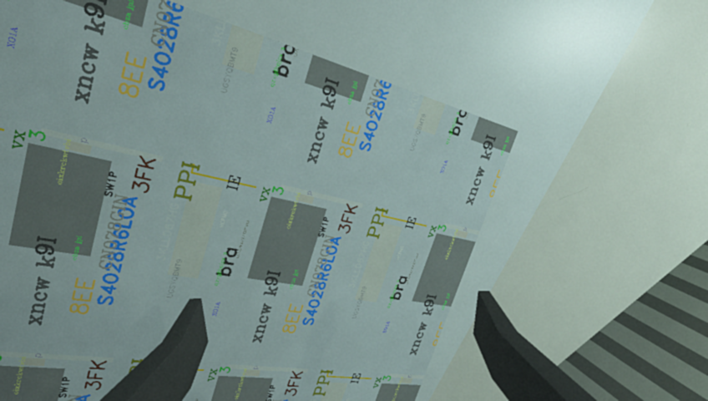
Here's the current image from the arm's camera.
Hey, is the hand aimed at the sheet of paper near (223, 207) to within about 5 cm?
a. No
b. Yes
a. No
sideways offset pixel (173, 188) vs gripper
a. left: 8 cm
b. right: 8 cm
a. left: 8 cm
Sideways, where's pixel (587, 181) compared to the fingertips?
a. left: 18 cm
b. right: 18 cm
b. right: 18 cm
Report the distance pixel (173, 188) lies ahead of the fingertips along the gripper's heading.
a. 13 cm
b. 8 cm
b. 8 cm
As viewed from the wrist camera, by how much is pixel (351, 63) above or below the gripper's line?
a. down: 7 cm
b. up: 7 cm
b. up: 7 cm
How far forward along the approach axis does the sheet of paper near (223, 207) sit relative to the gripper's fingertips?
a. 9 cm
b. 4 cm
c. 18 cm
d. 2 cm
a. 9 cm
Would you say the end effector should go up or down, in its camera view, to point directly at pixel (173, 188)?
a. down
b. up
b. up
